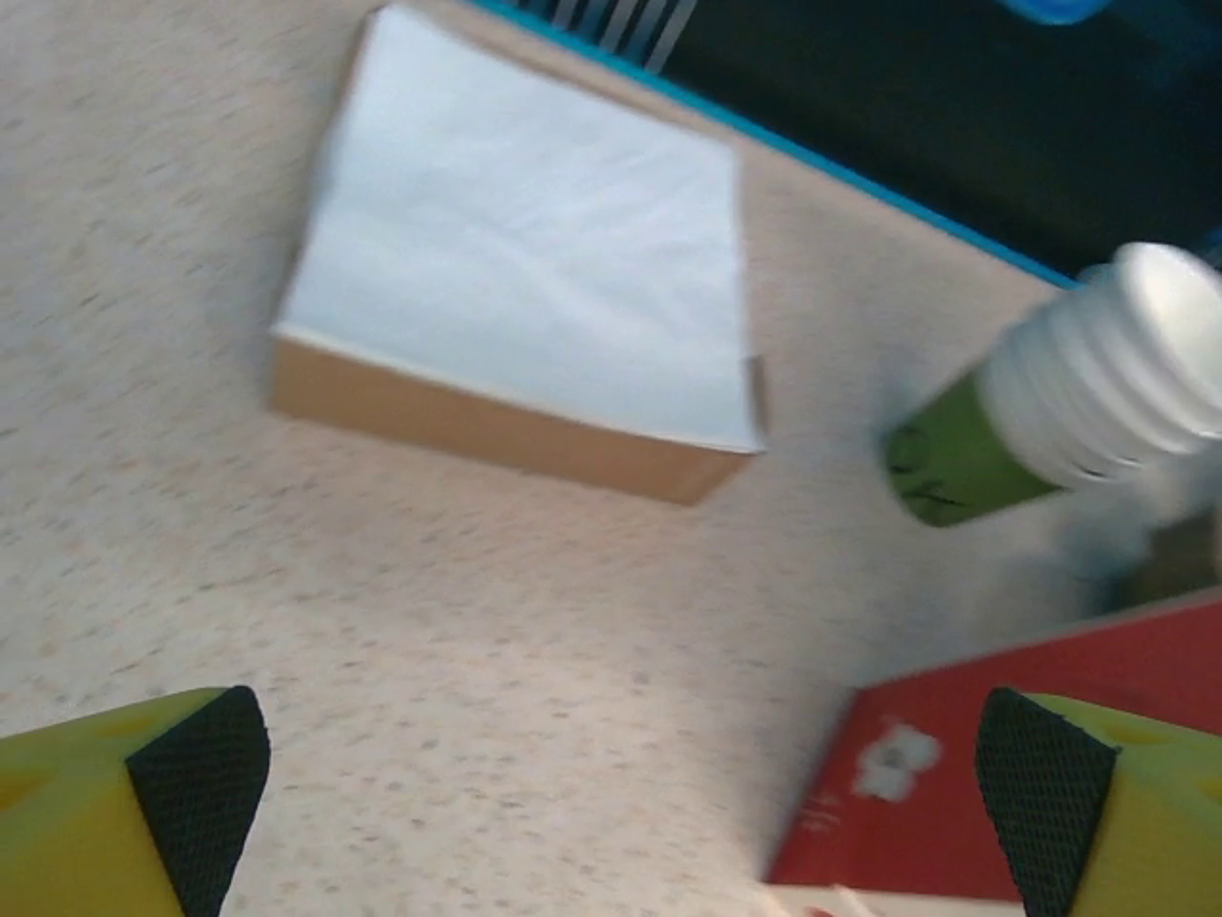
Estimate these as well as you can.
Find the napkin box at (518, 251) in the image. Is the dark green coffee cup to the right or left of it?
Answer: right
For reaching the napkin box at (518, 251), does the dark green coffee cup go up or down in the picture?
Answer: up
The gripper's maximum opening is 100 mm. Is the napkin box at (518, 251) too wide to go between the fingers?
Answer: Yes.
